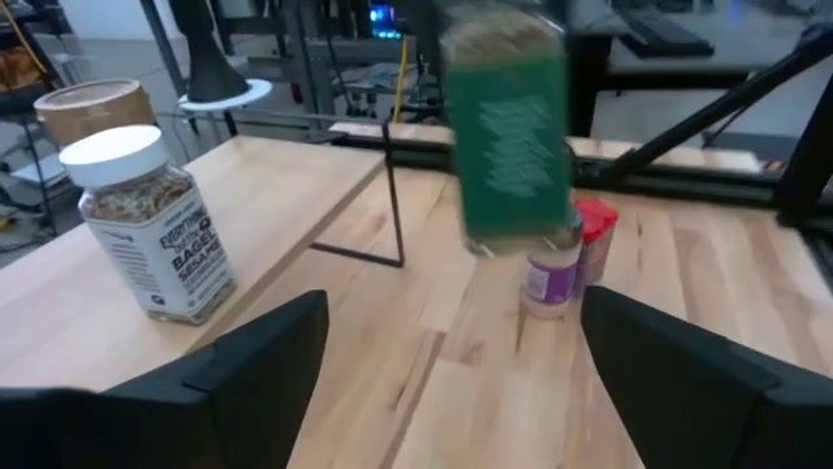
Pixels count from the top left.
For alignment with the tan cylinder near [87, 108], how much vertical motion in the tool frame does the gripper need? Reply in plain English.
In the eye-in-hand camera, the up/down gap between the gripper's aim and the tan cylinder near [87, 108] is 43 mm up.
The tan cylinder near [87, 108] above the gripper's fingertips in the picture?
Yes.
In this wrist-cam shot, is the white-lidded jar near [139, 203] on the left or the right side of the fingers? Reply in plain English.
To grasp the white-lidded jar near [139, 203], the jaws have to slide left.
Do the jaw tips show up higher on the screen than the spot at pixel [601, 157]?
No.
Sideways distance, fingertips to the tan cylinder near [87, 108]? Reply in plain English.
Laterally, the tan cylinder near [87, 108] lies away from the gripper tips by 209 mm left.
